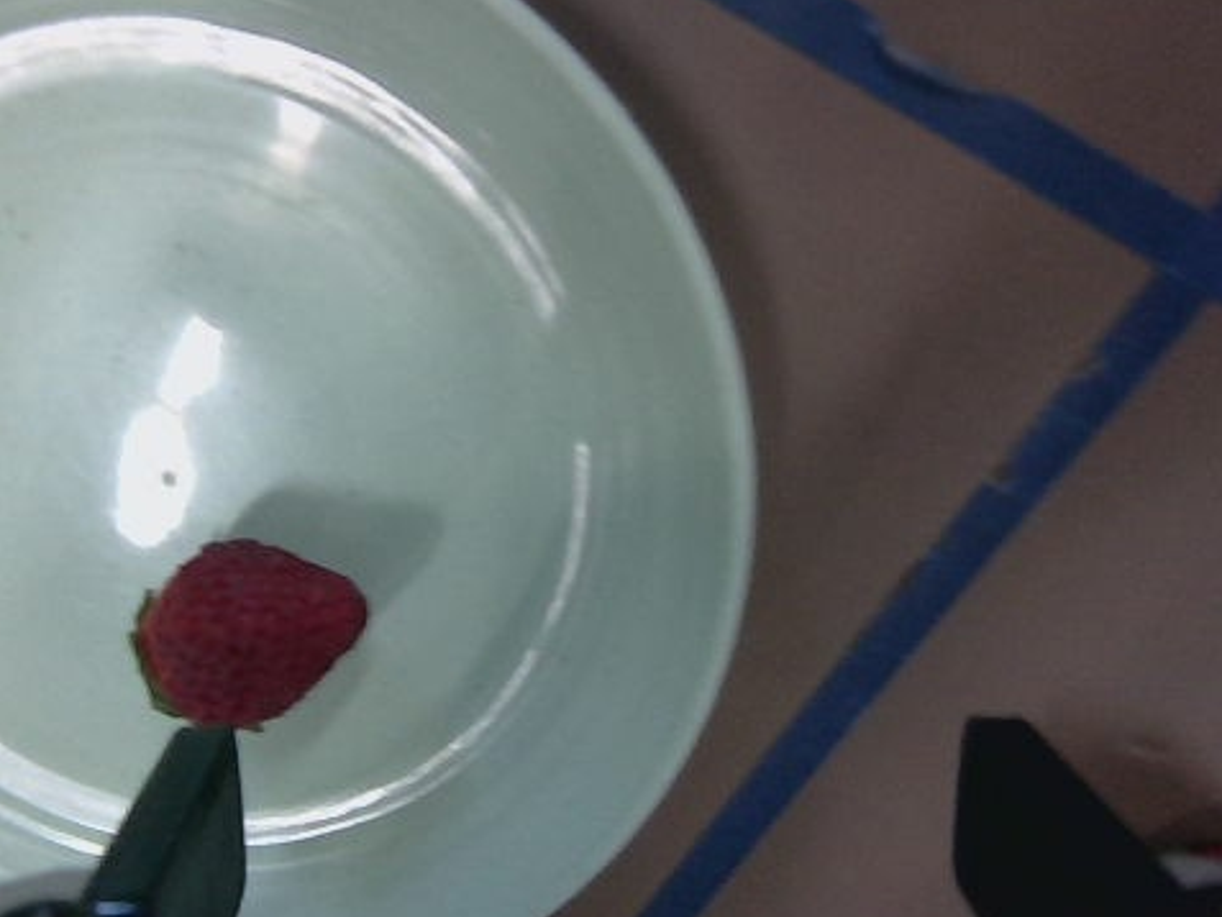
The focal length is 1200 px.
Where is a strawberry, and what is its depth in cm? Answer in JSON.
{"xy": [252, 618], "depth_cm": 18.6}
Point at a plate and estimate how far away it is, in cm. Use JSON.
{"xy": [134, 213], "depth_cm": 18.7}
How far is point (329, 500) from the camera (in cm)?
20.1
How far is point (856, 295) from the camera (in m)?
0.187
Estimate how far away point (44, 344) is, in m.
0.197
